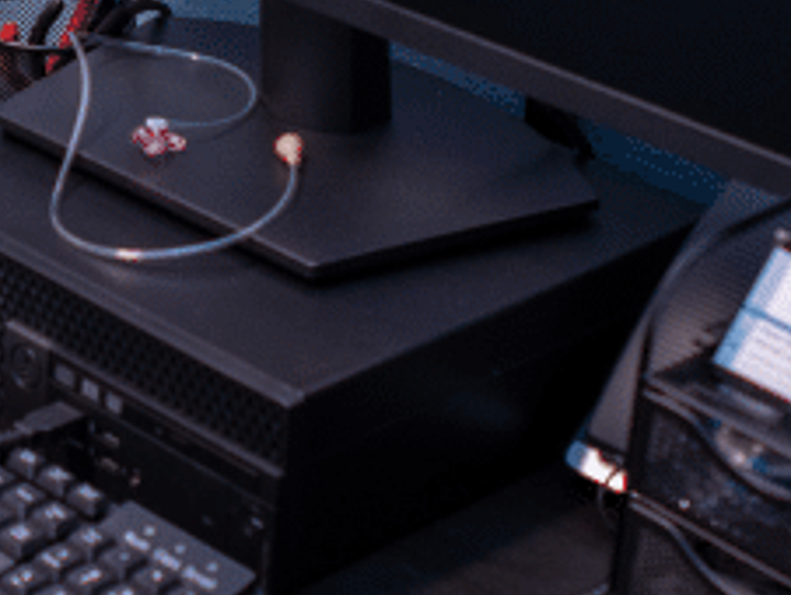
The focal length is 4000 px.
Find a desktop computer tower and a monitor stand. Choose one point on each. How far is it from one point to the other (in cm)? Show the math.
Desktop computer tower: pixel (257, 351), depth ≈ 157.3 cm
Monitor stand: pixel (348, 134), depth ≈ 172.7 cm
Difference in the image plane ≈ 9.6 cm
Depth difference = 172.7 - 157.3 = 15.4 cm
Total distance = √(difference in the image plane² + depth difference²) = √(9.6² + 15.4²) = 18.1 cm
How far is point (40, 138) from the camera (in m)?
1.738
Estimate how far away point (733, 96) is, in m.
1.535
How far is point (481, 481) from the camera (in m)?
1.647
